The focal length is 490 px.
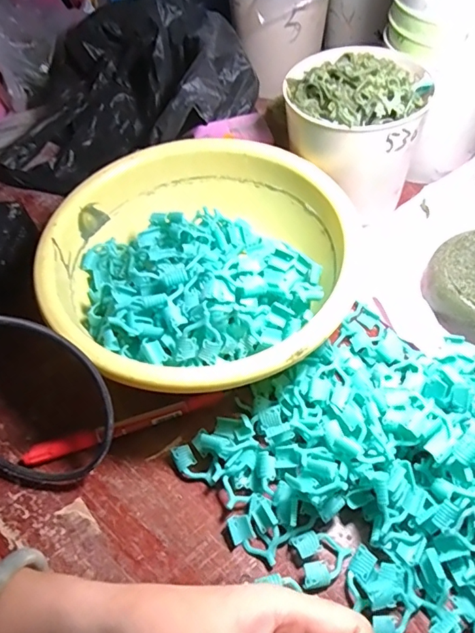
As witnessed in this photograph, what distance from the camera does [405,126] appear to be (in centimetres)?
35.6

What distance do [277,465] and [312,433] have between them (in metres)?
0.031

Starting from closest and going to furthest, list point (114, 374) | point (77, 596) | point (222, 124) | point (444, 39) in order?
point (77, 596)
point (114, 374)
point (444, 39)
point (222, 124)

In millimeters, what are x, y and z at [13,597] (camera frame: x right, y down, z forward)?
(-104, 131, 227)

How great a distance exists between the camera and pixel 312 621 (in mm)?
219

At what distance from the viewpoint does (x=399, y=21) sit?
0.399 meters

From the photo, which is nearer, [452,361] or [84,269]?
[452,361]

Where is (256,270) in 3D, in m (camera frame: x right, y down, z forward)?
(0.013, -0.032, 0.339)

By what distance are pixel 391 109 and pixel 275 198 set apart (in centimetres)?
11.7

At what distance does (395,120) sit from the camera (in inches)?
13.74

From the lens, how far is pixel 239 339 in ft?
1.066

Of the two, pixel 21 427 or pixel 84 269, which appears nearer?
pixel 21 427

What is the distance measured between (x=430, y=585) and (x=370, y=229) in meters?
0.280

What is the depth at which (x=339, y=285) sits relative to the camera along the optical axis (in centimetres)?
32.2

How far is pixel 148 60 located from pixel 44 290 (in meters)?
0.282

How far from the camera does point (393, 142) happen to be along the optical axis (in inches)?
14.25

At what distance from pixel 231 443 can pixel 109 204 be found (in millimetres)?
226

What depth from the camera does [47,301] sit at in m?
0.322

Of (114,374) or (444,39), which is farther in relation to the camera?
(444,39)

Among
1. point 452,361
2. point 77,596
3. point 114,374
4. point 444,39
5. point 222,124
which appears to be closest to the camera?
point 77,596

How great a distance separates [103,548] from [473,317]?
30.1 centimetres

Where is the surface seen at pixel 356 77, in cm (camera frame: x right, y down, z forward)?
(8.7, -17.4, 35.6)

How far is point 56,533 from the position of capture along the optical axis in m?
0.311
